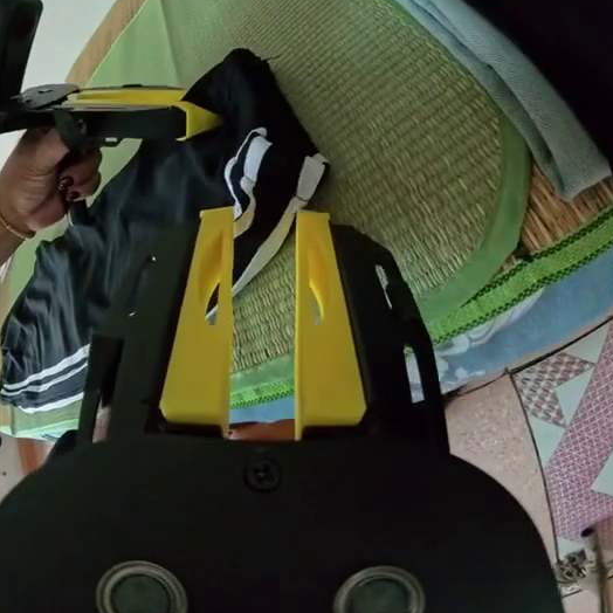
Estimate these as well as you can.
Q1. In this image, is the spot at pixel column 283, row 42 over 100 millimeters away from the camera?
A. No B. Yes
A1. B.

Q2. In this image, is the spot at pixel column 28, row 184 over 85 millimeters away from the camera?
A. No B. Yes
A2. B.

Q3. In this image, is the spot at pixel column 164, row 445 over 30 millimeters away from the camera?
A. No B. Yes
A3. B.

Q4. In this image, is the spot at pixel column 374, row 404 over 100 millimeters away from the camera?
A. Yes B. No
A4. B.

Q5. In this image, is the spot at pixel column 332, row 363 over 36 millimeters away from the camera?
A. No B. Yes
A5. B.

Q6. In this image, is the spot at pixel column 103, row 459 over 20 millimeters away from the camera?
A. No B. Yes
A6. B.

